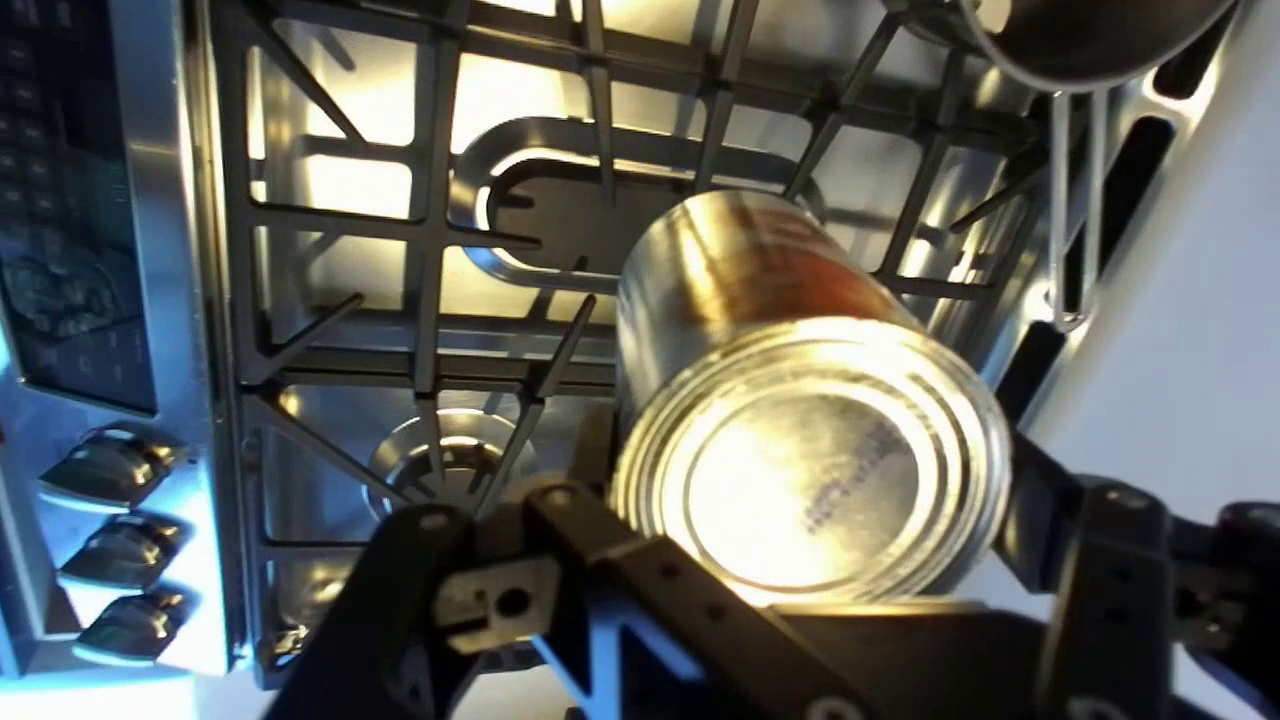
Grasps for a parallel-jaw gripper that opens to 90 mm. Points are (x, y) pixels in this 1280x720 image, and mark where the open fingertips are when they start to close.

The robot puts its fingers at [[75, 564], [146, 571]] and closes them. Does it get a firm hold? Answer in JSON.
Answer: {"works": false, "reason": "too_narrow"}

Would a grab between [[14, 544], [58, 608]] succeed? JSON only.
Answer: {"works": false, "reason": "misses"}

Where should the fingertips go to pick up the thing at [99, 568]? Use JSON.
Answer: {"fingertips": [[90, 535], [122, 600]]}

